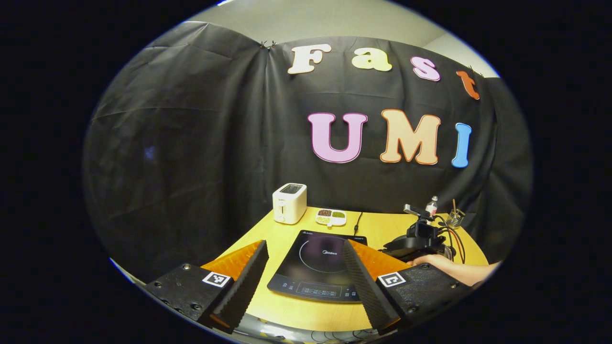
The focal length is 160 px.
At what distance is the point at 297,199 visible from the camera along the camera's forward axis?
0.66 metres

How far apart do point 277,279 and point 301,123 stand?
0.82 metres

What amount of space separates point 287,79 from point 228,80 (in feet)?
1.18

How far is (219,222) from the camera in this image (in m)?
0.67

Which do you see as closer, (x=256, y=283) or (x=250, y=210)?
(x=256, y=283)

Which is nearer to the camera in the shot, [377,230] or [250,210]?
[377,230]

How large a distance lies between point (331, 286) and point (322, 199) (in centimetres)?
57.8

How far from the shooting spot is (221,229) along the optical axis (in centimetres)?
67.8

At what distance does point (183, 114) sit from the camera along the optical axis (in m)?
0.42

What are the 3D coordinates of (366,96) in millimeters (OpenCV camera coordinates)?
(316, -467, 662)

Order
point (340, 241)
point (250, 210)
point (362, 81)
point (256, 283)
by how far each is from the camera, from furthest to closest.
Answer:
point (250, 210)
point (362, 81)
point (340, 241)
point (256, 283)

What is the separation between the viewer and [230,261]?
8.6 cm

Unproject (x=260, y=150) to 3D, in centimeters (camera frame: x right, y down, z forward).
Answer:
(-28.5, -16.7, 90.7)

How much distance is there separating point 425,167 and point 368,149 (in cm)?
35.1

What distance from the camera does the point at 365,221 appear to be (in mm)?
699

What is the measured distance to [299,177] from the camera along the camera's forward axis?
2.844ft

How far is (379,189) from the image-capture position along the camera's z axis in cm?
75.4

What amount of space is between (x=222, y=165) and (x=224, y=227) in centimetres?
37.8

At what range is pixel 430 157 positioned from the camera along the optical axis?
615mm

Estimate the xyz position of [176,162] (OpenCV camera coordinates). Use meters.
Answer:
(-0.508, -0.054, 0.436)

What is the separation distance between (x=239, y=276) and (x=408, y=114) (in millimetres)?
893

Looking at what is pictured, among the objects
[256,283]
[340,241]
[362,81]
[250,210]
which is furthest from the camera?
[250,210]

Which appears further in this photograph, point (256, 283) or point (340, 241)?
point (340, 241)
